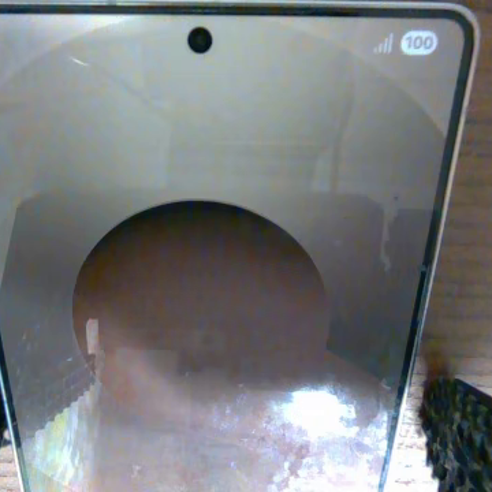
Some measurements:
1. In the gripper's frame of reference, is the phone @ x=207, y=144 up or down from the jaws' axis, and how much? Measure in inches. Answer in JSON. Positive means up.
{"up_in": 2.2}
